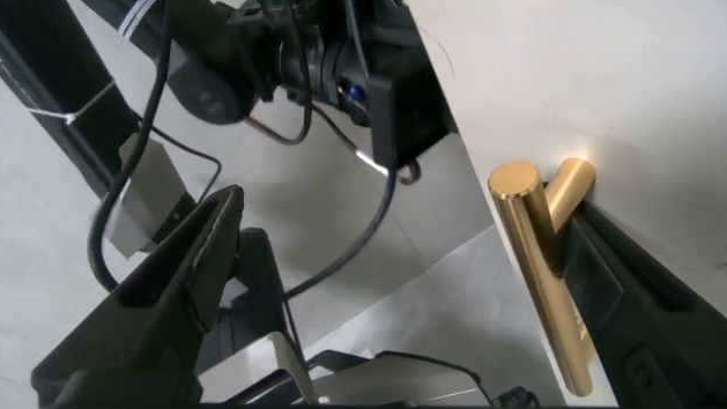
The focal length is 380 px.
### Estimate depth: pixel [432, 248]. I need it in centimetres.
81.2

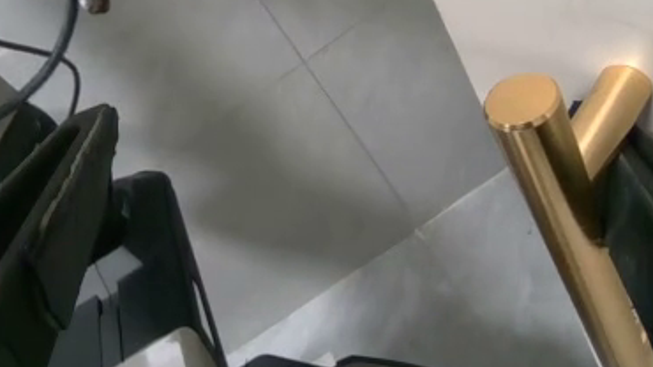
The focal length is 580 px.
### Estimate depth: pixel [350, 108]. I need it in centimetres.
69.2

